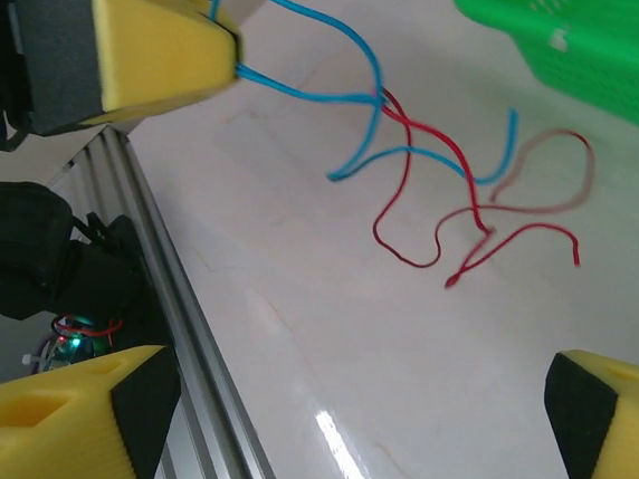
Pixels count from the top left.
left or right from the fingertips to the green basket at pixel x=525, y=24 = right
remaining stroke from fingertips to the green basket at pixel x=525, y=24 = 16cm
